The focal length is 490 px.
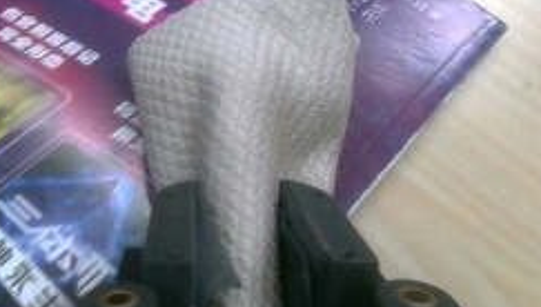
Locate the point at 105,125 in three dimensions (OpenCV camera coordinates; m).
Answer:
(-0.043, -0.007, 0.122)

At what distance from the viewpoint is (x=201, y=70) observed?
0.305ft

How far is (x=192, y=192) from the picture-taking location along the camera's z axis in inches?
3.41

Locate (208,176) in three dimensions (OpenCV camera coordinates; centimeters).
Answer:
(-1.2, 0.4, 8.8)

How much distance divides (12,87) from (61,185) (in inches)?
1.27

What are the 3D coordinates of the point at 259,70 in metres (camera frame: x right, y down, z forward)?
(-0.003, -0.016, 0.094)

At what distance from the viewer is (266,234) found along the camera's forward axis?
0.08m

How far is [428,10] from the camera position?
17.2 cm

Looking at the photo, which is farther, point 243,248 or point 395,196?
point 395,196

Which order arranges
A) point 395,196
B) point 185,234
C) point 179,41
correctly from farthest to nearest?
point 395,196 > point 179,41 > point 185,234

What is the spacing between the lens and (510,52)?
0.18m

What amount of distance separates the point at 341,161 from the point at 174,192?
6.0 centimetres

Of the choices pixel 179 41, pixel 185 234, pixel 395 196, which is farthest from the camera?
pixel 395 196

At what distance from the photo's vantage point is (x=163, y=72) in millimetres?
97

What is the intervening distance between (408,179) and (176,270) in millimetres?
95

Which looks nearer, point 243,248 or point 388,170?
point 243,248

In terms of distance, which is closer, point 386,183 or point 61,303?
point 61,303

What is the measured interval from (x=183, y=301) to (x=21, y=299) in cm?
5.3

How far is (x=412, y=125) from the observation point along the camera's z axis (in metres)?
0.15

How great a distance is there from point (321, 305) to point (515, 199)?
102 mm

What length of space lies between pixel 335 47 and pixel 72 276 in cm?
7.6

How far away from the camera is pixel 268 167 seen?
90 millimetres

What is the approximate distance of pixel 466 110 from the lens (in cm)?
16.3
